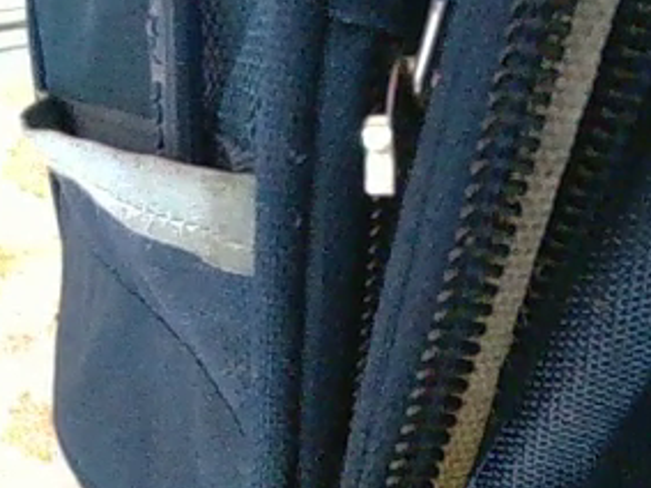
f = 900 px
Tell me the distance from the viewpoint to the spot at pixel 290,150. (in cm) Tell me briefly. The estimated depth of the spot at pixel 290,150 from the camera is 8.4 centimetres.
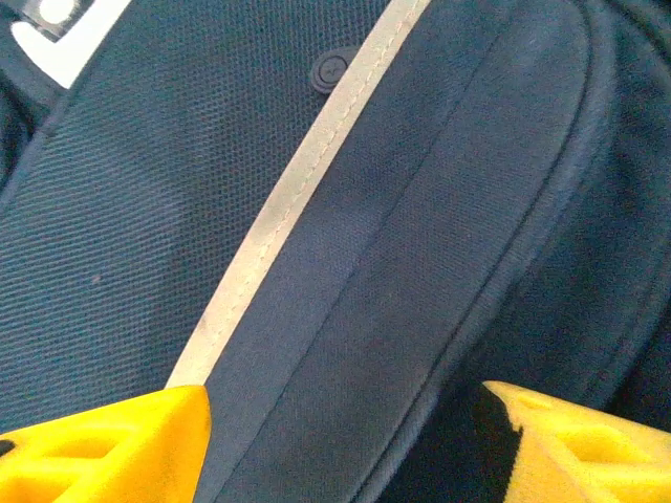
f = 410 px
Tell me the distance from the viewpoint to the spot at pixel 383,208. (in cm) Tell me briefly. The estimated depth of the spot at pixel 383,208 from the camera is 10.8 centimetres.
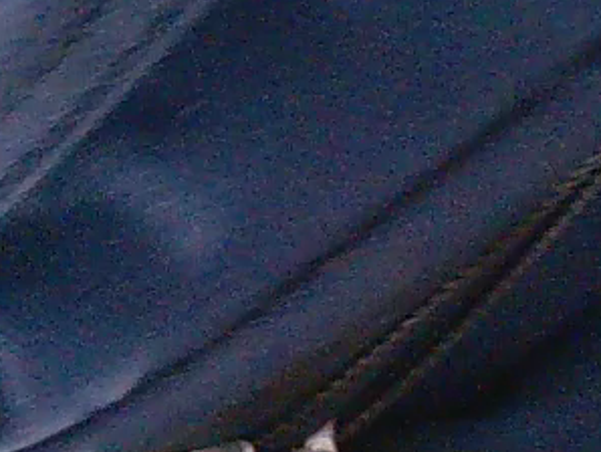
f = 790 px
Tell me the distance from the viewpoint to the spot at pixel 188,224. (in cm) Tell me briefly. The estimated depth of the spot at pixel 188,224 from the camera is 8.0 centimetres.
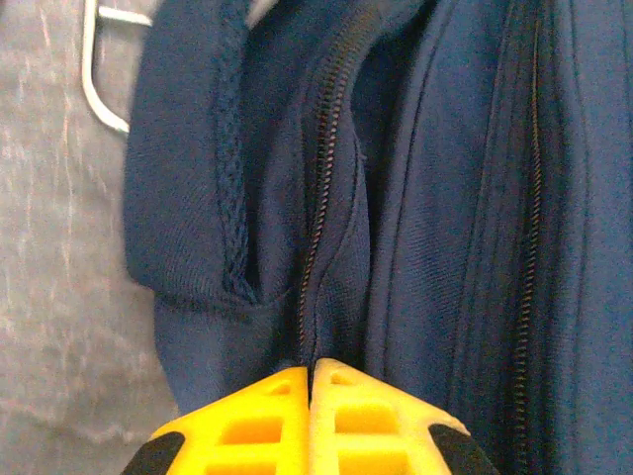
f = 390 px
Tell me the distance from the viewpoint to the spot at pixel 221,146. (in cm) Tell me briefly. The estimated depth of the spot at pixel 221,146 from the camera is 10.1 centimetres.
